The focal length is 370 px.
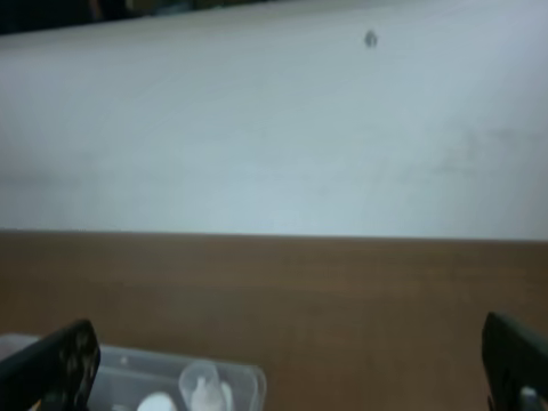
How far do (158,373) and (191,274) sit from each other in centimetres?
26.9

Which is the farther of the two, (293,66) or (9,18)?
(9,18)

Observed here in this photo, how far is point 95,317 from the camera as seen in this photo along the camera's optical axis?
1.846ft

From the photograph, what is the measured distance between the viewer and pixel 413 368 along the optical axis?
17.04 inches

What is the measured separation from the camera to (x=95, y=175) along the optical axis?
0.73 m

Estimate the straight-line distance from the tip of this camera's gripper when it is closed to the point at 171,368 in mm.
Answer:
314

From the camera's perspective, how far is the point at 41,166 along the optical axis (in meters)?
0.74

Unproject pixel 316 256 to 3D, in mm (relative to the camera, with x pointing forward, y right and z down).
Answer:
(643, 74, 88)

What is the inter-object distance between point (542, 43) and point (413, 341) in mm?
425

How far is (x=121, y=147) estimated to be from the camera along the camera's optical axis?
0.69 m

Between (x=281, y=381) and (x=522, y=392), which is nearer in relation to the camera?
(x=522, y=392)

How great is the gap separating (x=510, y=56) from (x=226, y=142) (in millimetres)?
439

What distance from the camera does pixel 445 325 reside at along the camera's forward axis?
48.2cm

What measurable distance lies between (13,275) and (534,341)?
0.82m

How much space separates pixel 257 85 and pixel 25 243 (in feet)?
1.99

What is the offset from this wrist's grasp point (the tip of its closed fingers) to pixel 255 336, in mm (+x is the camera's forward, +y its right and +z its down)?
(406, -26, 142)

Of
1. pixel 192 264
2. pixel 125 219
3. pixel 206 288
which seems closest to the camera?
pixel 206 288

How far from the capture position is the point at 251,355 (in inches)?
18.62

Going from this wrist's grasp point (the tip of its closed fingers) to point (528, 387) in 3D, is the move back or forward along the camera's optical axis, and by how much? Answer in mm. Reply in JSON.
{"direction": "back", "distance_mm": 18}

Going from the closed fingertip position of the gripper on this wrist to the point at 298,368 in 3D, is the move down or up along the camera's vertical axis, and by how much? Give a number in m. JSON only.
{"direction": "down", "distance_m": 0.163}

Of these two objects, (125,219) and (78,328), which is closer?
(78,328)

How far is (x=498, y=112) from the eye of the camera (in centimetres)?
53.4

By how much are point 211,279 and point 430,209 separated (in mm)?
388

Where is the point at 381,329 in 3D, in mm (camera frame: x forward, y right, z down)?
(489, 143, 164)

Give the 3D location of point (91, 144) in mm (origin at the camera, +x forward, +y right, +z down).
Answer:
(697, -344, -115)

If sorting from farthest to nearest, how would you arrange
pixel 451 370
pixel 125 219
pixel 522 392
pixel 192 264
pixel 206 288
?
pixel 125 219
pixel 192 264
pixel 206 288
pixel 451 370
pixel 522 392

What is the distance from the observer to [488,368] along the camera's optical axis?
0.09 meters
